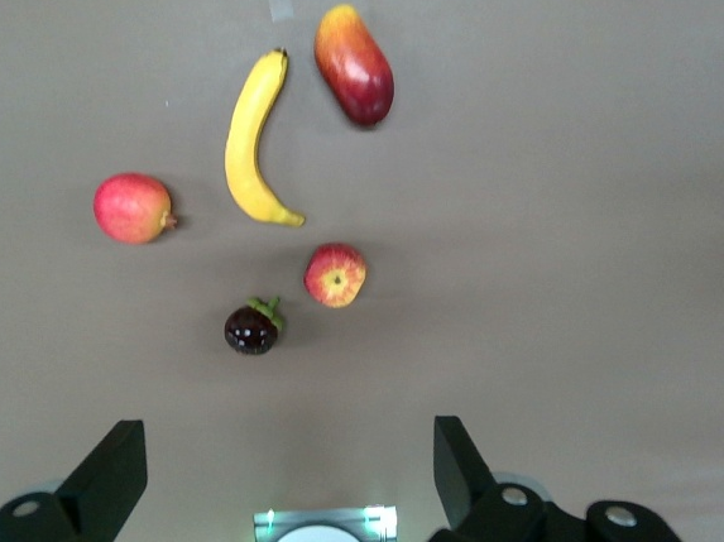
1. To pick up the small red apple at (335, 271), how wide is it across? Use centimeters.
6 cm.
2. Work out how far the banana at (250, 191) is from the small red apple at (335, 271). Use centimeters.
13 cm.
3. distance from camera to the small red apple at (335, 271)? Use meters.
0.52 m.
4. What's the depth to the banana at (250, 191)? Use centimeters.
53 cm.
